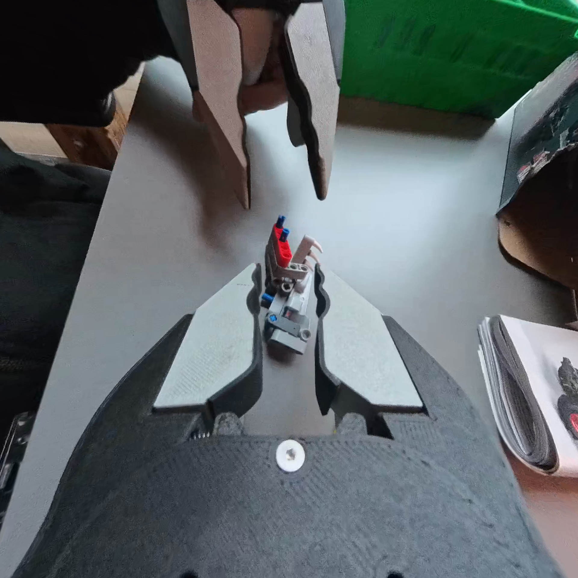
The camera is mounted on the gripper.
Can you estimate how far the spot at pixel column 342, row 274 is from the spot at pixel column 477, row 275 (mm)? 136
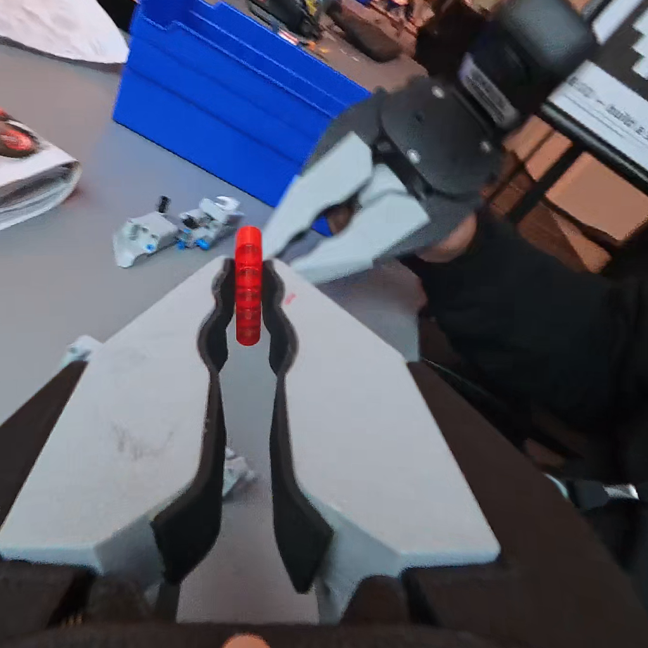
Can you estimate how far the spot at pixel column 39, row 231 is from the spot at pixel column 1, row 353 (mm)? 98
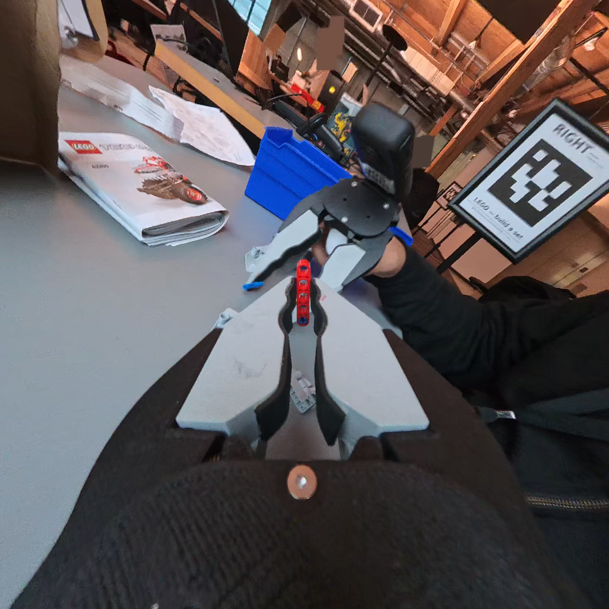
Can you estimate how far the spot at pixel column 521, row 195 is from the spot at pixel column 188, row 318 (mm)? 849
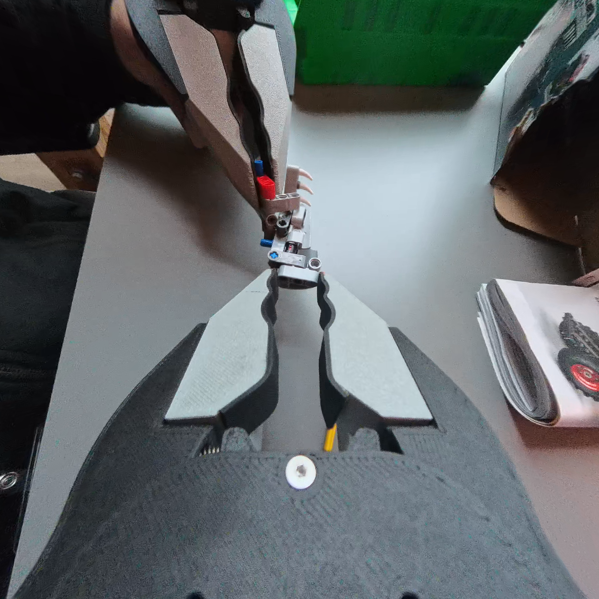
Can you estimate how far the spot at pixel column 30, row 102 is from the spot at pixel column 412, row 360 (mm)? 358
